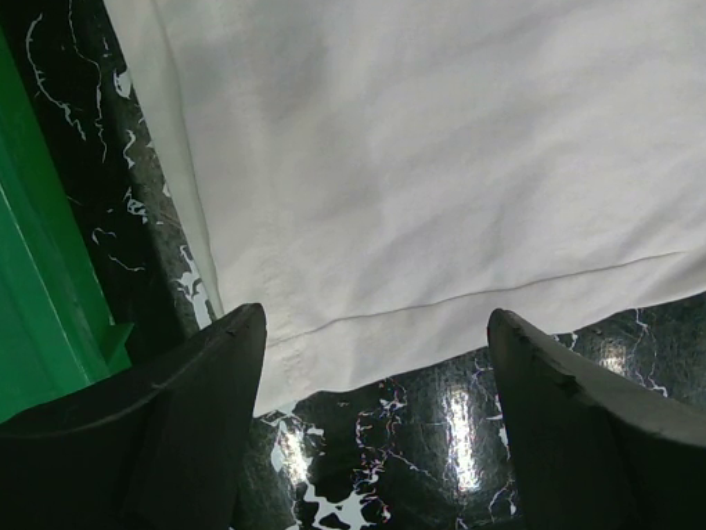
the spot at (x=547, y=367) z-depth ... 4.0 inches
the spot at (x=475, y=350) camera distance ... 9.9 inches
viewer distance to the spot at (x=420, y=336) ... 9.3 inches
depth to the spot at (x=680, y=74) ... 8.1 inches
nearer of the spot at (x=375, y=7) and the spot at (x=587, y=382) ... The spot at (x=587, y=382)
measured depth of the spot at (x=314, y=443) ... 10.3 inches
